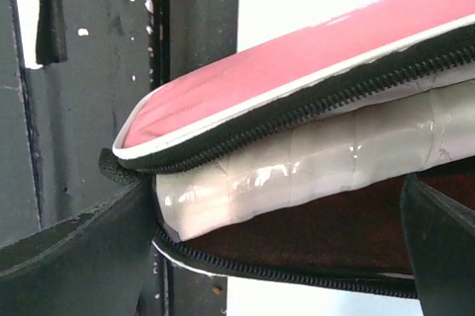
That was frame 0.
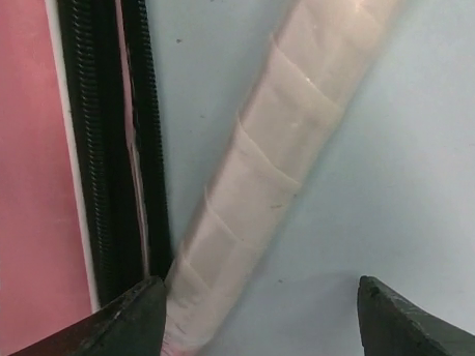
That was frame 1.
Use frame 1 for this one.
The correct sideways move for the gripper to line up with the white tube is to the right.
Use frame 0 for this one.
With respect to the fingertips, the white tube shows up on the right side of the frame.
